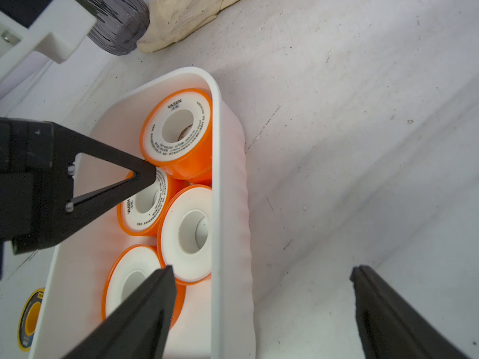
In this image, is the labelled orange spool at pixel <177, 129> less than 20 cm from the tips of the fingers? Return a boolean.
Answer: true
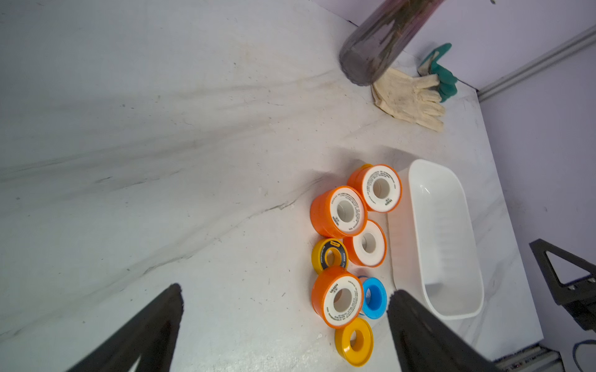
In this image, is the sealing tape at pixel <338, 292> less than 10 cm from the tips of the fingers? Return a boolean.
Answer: false
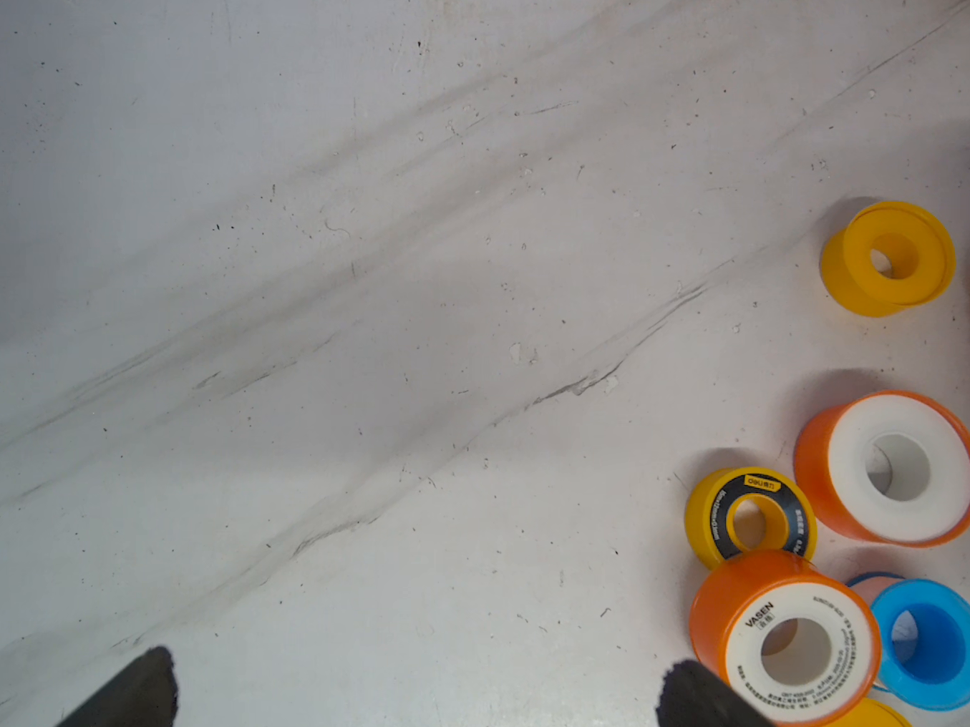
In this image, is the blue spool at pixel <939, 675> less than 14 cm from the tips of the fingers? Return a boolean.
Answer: false
